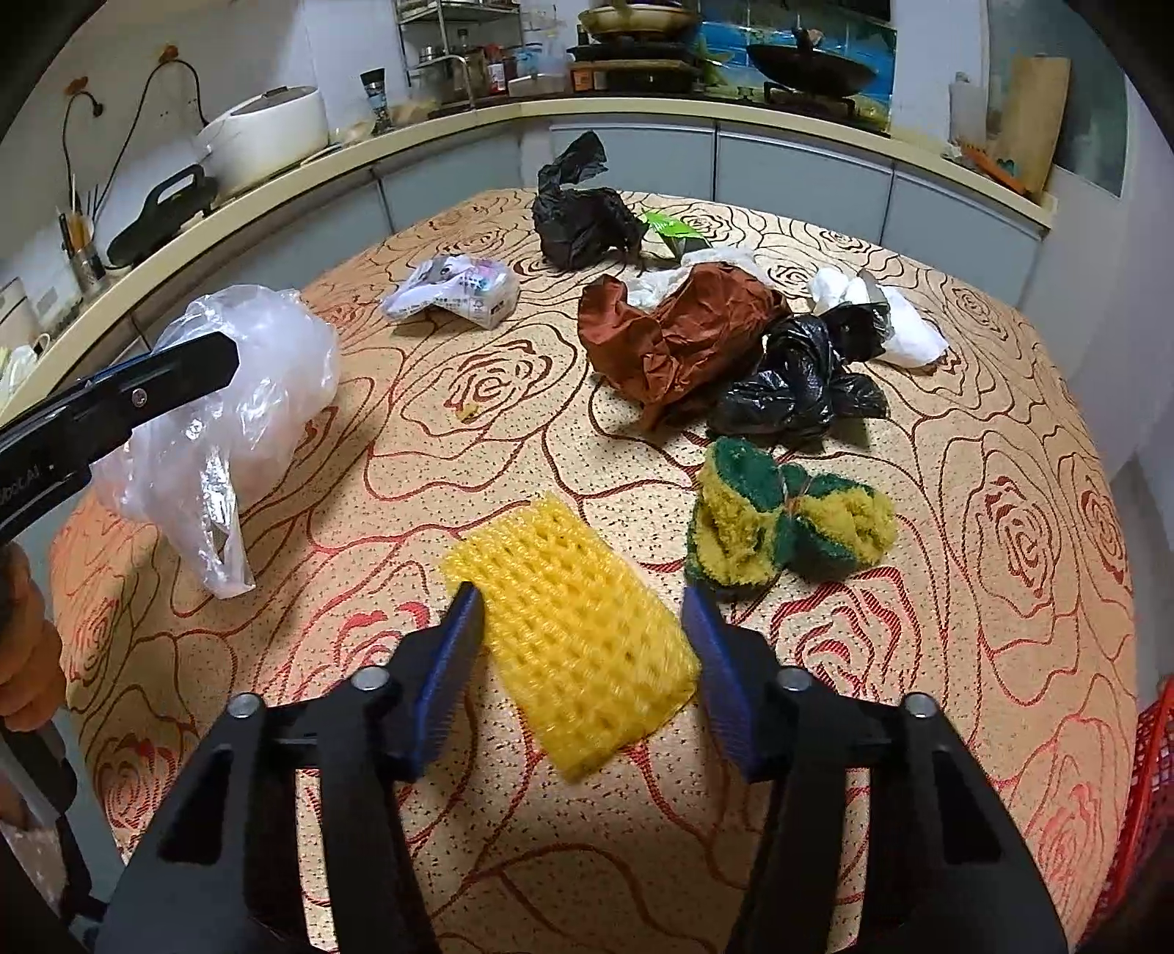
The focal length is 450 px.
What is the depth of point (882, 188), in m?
0.587
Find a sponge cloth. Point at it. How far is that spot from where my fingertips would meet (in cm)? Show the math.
Where the fingertips would meet: at (587, 607), depth ≈ 12.9 cm
Sponge cloth: at (596, 664), depth ≈ 10.7 cm
Forward = object depth − fingertip depth = 10.7 − 12.9 = -2.2 cm
Right of the fingertips ≈ 0.2 cm
Down from the fingertips ≈ 0.9 cm
Distance = √(forward² + right² + down²) = √((-2.2)² + 0.2² + 0.9²) = 2.4 cm
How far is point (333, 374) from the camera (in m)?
0.151
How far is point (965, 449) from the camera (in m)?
0.159
